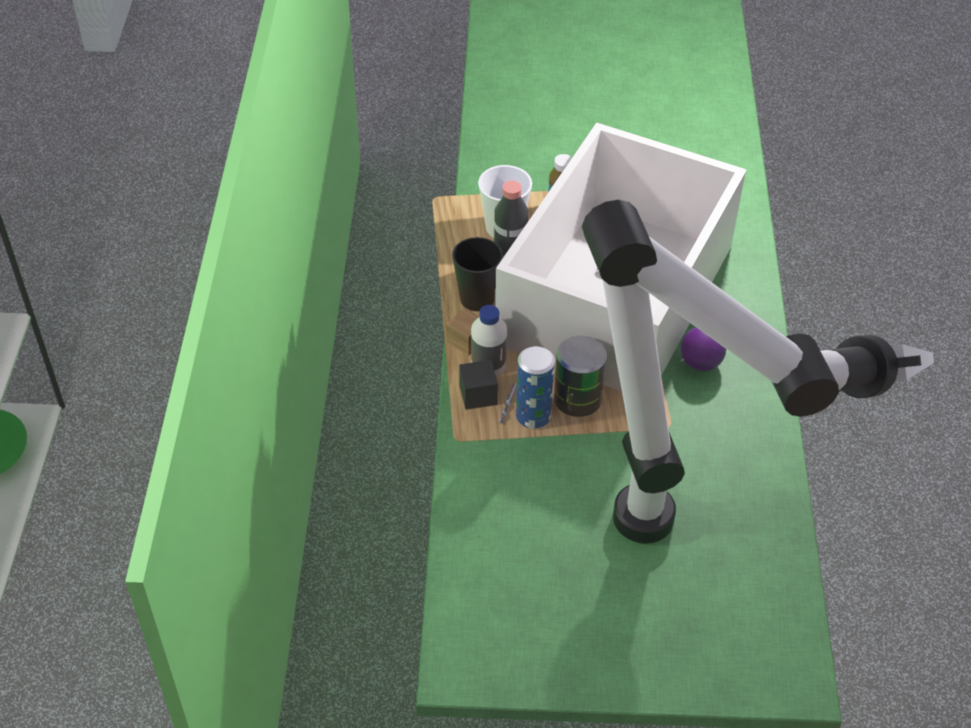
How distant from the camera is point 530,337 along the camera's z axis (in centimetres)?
219.5

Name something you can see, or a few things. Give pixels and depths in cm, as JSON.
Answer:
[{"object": "cube", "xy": [478, 384], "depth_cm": 212.6}]

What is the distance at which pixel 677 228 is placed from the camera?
2408 millimetres

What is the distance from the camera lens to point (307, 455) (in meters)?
2.901

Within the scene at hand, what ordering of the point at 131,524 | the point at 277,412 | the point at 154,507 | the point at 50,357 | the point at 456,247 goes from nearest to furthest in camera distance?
1. the point at 154,507
2. the point at 456,247
3. the point at 277,412
4. the point at 131,524
5. the point at 50,357

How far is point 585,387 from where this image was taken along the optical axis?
209.5cm

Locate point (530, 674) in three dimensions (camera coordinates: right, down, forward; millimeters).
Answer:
(59, 408, 1865)

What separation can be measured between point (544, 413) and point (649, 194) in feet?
1.600

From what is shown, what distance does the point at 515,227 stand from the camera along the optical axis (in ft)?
7.435

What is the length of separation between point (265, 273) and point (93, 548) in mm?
884

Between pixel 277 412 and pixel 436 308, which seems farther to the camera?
pixel 436 308

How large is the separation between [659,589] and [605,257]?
1.952 feet

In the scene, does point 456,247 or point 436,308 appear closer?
point 456,247

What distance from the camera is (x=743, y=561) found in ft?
6.506

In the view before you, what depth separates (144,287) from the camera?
338.9cm

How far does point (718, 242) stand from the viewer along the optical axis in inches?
89.13

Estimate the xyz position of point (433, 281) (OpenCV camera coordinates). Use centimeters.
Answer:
(-12.5, -19.7, 341.0)

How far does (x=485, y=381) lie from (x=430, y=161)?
5.480 feet
